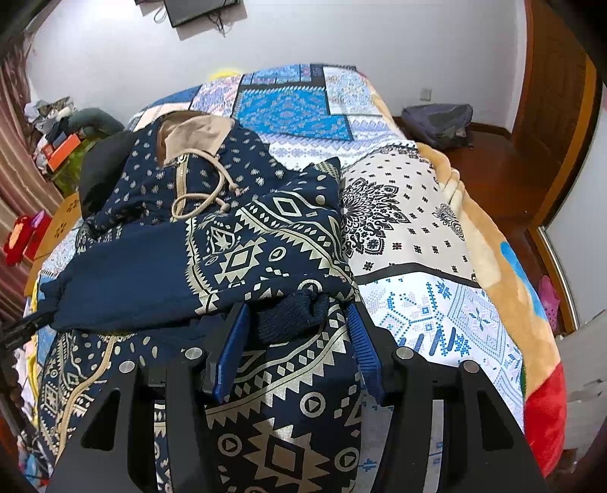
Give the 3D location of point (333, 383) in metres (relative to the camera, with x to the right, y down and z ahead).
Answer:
(0.015, 0.055, 0.086)

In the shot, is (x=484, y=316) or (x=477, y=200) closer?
(x=484, y=316)

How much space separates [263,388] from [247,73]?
147.1 centimetres

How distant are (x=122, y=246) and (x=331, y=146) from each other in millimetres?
322

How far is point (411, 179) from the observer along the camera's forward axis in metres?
0.198

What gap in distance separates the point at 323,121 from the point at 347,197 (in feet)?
1.016

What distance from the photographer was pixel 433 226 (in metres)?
0.161

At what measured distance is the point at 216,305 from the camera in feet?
0.394

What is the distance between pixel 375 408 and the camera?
0.079 meters

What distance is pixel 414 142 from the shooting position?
0.271 meters

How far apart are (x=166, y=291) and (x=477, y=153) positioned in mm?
1713

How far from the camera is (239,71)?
1.031 meters

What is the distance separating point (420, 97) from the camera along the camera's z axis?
1113 millimetres

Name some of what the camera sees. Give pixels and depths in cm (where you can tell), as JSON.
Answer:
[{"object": "sleeve", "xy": [125, 273]}, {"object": "patchwork bedspread", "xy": [417, 303], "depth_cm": 11.2}, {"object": "grey bag", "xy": [440, 121], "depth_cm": 95.9}]

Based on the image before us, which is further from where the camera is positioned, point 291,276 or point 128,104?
point 128,104

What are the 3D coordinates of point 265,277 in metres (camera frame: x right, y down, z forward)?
(-0.016, 0.014, 0.122)

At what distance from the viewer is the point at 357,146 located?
1.138ft

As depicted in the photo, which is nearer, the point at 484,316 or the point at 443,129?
the point at 484,316
